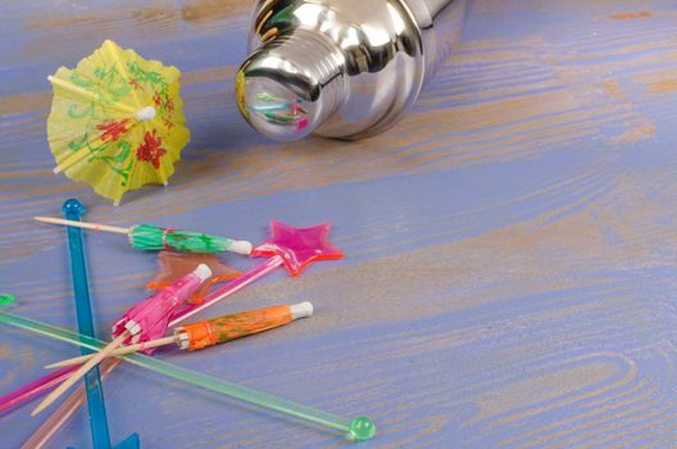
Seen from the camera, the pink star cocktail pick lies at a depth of 598 mm.
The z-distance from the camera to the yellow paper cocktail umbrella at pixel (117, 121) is 614 mm.
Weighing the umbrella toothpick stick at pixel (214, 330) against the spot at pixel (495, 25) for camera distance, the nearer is the umbrella toothpick stick at pixel (214, 330).
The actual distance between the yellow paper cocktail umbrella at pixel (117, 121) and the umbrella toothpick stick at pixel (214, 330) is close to 116 mm.
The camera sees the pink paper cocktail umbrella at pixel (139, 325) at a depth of 553 mm.
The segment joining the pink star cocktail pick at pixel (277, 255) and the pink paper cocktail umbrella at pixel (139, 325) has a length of 74 mm.
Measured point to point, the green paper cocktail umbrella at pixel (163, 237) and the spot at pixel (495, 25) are 270 mm apart.
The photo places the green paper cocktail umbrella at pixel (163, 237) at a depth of 599 mm.
